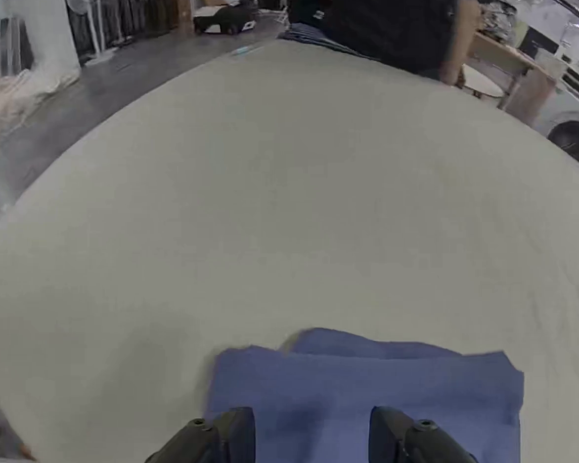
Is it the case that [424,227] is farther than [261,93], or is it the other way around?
[261,93]

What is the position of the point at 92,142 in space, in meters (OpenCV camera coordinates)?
(-0.291, -0.146, 0.349)

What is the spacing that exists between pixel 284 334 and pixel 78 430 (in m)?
0.196

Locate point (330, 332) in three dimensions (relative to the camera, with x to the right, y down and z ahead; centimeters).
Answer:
(3.2, 7.9, 20.9)

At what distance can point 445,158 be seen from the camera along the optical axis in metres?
0.386

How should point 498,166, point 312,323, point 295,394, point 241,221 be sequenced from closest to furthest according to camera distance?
point 295,394 → point 312,323 → point 241,221 → point 498,166

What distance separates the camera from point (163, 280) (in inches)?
9.01

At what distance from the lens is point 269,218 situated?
0.906 feet

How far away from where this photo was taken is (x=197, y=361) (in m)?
0.191

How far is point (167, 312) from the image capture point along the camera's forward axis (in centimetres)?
21.3

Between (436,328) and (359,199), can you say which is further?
(359,199)

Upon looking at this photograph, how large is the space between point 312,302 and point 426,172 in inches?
10.04

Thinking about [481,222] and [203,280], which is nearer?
[203,280]

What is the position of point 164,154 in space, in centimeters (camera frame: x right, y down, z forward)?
(-15.5, -10.1, 32.9)

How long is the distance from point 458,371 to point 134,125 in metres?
0.503

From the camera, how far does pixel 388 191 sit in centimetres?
31.8

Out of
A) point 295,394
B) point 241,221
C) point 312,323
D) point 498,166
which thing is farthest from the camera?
point 498,166

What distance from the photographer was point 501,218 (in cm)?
32.4

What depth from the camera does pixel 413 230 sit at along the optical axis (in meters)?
0.286

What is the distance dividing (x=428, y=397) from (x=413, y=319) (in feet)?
0.230

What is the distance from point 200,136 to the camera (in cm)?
35.4

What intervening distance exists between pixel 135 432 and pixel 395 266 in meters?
0.268

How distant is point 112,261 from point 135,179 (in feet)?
0.362
